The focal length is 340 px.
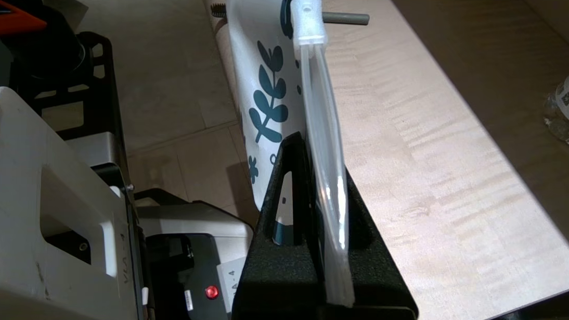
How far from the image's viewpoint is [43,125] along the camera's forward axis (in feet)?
0.864

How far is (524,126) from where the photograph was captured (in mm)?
313

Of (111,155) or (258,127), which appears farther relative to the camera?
(111,155)

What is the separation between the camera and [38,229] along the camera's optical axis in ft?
0.727

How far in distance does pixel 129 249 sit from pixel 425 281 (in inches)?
13.22

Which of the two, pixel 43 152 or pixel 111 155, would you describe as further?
pixel 111 155

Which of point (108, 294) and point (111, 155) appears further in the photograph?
point (111, 155)

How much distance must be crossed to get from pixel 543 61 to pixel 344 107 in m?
0.223

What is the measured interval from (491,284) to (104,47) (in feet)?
2.035

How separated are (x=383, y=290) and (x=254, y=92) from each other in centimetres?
9.2

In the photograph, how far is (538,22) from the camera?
0.382 metres

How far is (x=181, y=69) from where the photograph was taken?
1.362 metres

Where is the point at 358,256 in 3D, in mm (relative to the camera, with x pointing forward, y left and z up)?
(75, -16, -21)

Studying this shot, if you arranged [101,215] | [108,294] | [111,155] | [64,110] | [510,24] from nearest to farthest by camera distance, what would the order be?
[108,294] → [101,215] → [510,24] → [111,155] → [64,110]

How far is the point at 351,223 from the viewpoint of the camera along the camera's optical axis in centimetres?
8.1

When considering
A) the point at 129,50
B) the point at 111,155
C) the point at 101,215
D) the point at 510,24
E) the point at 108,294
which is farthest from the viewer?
the point at 129,50

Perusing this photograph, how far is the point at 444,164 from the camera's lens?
0.960ft

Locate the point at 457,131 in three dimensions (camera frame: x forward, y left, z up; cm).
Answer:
(31.0, -15.9, 2.7)

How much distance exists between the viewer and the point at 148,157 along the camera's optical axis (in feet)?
3.843

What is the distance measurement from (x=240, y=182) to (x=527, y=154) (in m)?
0.892

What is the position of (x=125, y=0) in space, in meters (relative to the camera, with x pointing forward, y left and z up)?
(1.603, 0.773, 0.776)

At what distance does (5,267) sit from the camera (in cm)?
18.2

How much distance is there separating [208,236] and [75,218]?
0.456m
